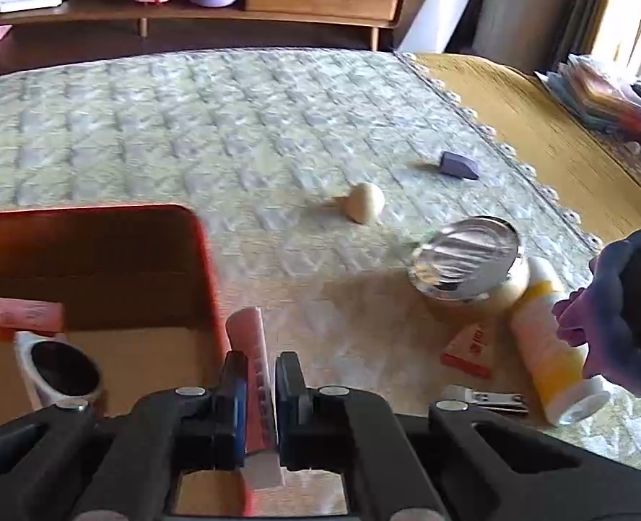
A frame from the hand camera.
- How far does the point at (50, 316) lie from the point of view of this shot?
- 26.7 cm
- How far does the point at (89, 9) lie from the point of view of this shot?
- 142.6 cm
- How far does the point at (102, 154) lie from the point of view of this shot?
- 40.8 cm
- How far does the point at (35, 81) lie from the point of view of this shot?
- 44.7 cm
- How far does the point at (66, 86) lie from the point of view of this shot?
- 44.9 cm
